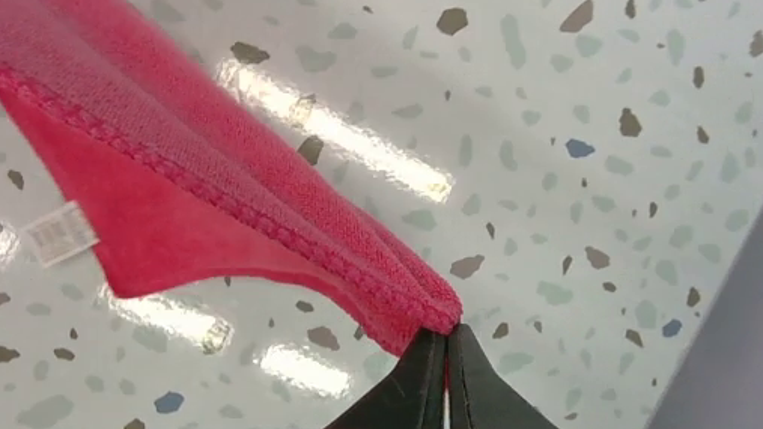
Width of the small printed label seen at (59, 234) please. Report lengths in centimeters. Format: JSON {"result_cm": 3.0}
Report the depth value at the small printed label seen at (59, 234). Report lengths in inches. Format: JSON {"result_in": 12.2}
